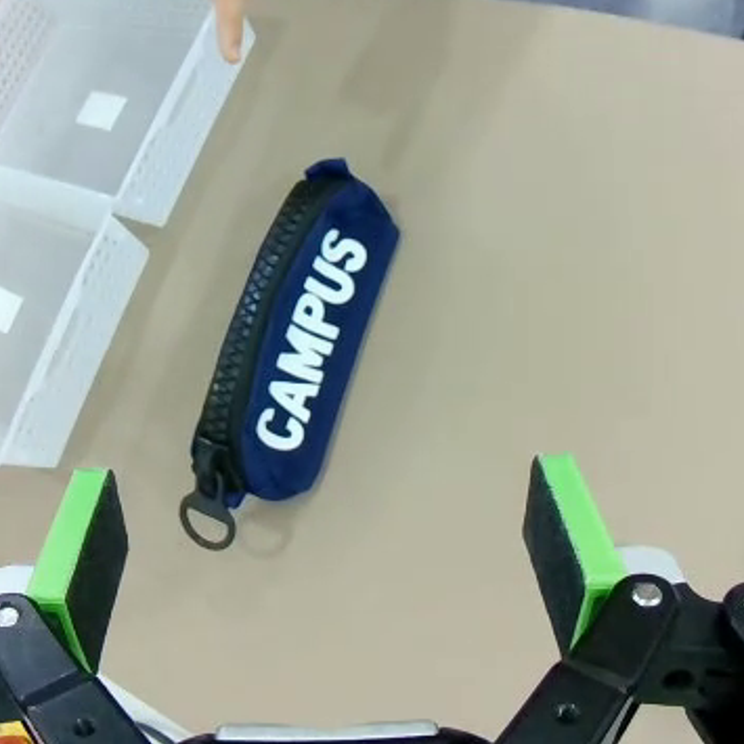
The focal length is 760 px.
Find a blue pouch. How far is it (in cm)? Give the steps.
Location: (296, 334)
Edges: (224, 547), (350, 174)
Span in pixels = sqrt((350 - 224)^2 + (547 - 174)^2) = 394 px
Physical span ≈ 24.8 cm
Depth = focal length * physical span / span in pixels = 760 * 24.8 / 394 = 47.8 cm
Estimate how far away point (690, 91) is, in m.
0.49
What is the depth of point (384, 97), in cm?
57.9
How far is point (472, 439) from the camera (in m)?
0.46
